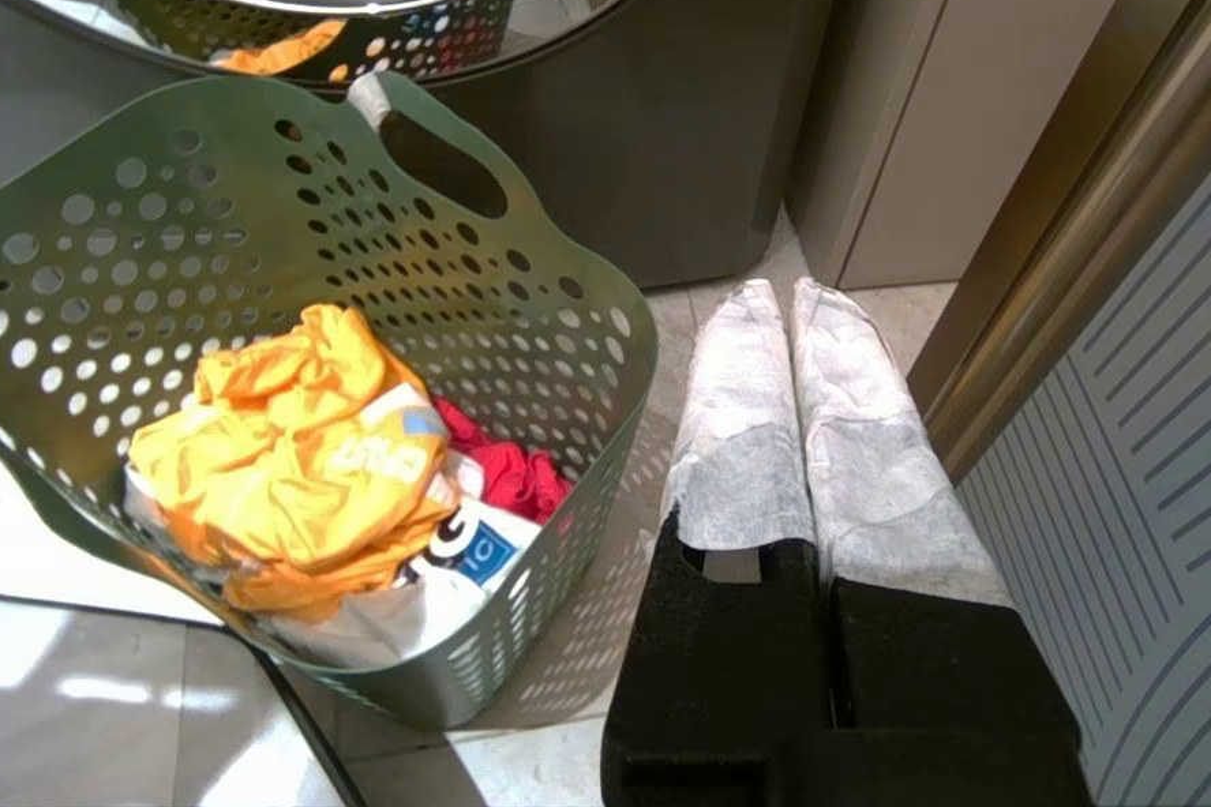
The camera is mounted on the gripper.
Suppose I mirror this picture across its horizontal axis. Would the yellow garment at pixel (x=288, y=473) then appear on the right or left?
Left.
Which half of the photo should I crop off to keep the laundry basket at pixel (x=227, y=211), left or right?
Right.
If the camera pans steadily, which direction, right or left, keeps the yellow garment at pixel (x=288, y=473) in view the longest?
Left.
